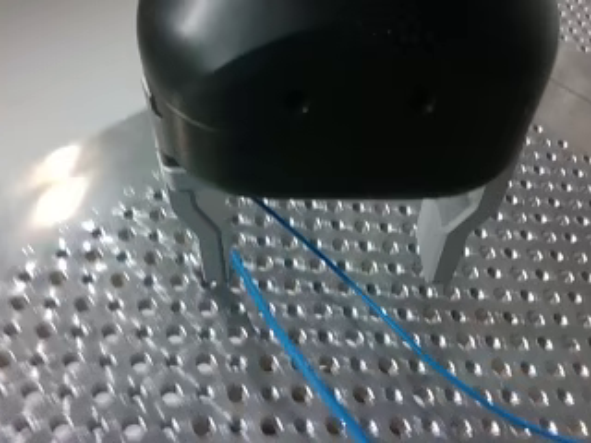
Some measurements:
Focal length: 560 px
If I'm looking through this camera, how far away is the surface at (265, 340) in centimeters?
26.3 cm
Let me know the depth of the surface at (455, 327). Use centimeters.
28.2 cm
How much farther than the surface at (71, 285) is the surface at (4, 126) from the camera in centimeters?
6.1 cm
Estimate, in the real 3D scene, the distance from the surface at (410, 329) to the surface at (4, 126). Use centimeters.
25.5 cm
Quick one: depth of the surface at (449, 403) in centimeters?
25.6 cm
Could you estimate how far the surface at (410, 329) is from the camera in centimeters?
27.8 cm
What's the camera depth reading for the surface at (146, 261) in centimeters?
28.2 cm
